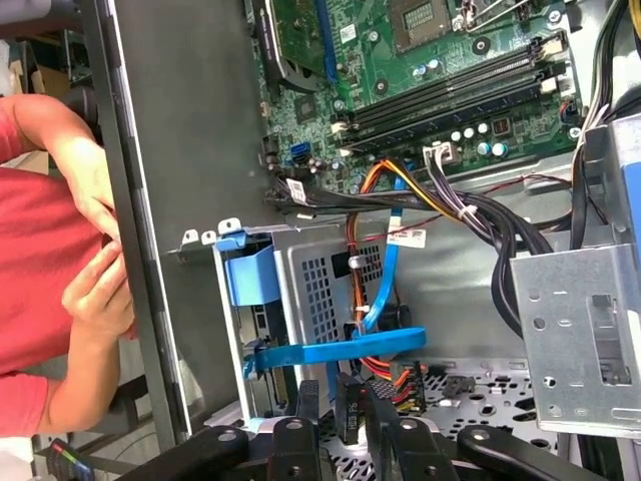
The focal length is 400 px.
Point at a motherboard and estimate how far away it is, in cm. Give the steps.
Pixel: (366, 80)
Opposite edges: (261, 96), (579, 96)
Apparent size = 579 − 261 = 318 px
Actual size ≈ 25.6 cm
Depth = focal length × actual size / apparent size = 400 × 25.6 / 318 = 32.2 cm
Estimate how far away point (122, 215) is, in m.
0.246
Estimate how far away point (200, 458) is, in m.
0.096
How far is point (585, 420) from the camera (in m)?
0.129
